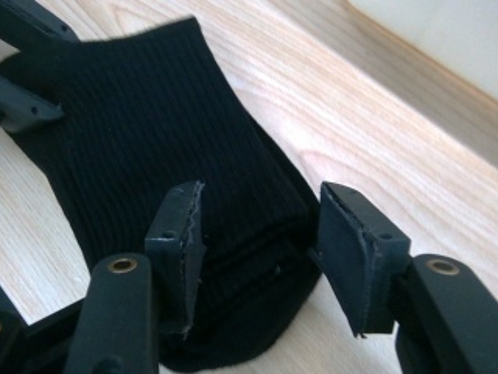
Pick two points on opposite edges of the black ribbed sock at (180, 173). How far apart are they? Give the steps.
Actual size ~ 8.1 cm
Edge pixels: (79, 243), (254, 123)
Apparent size = sqrt((254 - 79)**2 + (243 - 123)**2) = 212 px
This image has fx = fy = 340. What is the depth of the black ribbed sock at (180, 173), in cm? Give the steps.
Distance = focal length * actual size / apparent size = 340 * 8.1 / 212 = 13.0 cm
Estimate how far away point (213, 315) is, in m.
0.11
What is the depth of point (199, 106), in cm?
13.5
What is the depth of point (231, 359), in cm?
10.6
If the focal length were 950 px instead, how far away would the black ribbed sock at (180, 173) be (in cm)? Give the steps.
Distance = focal length * actual size / apparent size = 950 * 8.1 / 212 = 36.3 cm
